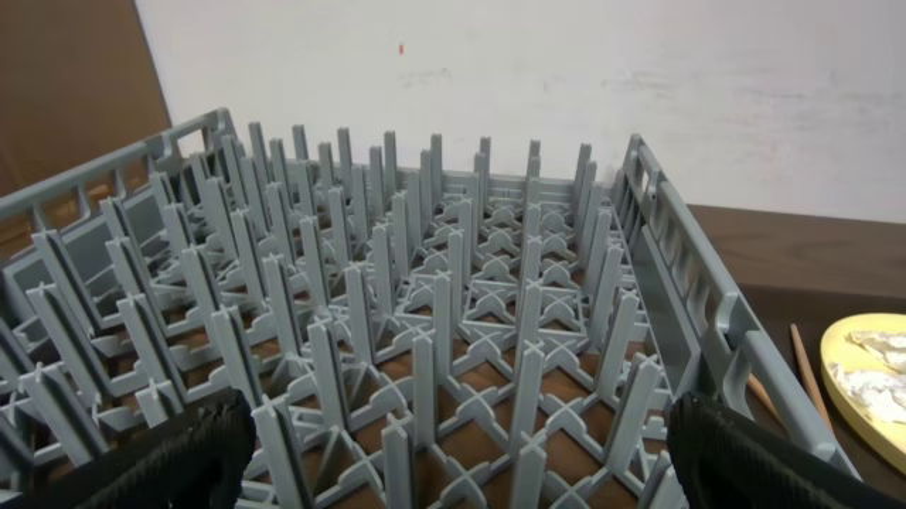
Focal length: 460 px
how much sideways and how much vertical for the gripper to target the yellow plate at (882, 433)
(in inches) Number only. Count right and up as positive. -> (10.0, -5.6)
How much approach distance remains between the fingertips and the yellow plate at (882, 433)? (in inches) Number only. -> 5.0
